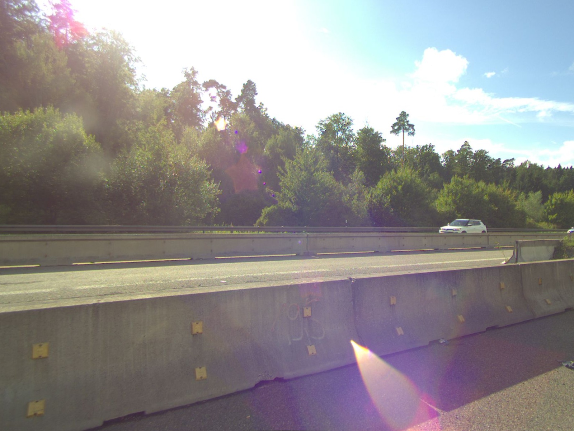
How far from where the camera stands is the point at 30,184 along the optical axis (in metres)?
19.8

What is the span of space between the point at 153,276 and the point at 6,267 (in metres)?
4.05

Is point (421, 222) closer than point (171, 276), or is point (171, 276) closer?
point (171, 276)

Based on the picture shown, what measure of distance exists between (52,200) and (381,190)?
98.9 feet

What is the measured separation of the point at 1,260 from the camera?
8750 mm

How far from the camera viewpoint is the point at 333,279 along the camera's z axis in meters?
7.55

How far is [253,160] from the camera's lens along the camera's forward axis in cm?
5335

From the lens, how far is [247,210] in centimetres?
4037

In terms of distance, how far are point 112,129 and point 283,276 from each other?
40.0 metres

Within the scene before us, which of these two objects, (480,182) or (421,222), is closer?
(421,222)

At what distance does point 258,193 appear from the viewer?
4163 centimetres

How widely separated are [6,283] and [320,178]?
27.0m

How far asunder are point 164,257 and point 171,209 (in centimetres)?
1503

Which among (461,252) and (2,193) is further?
(2,193)

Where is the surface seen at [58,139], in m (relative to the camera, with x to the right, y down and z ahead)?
(-13.68, -4.34, 21.19)

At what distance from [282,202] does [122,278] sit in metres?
23.8

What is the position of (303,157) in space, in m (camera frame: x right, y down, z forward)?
(1.59, -5.26, 33.42)

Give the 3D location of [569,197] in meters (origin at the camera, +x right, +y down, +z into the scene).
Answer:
(45.46, -2.86, 56.71)

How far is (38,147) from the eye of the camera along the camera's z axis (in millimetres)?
21746

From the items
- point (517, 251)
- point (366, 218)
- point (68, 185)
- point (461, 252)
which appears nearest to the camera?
point (517, 251)

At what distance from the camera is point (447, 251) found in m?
14.7

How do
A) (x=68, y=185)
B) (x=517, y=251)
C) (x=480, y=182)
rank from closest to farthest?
1. (x=517, y=251)
2. (x=68, y=185)
3. (x=480, y=182)

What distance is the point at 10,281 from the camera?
22.1ft
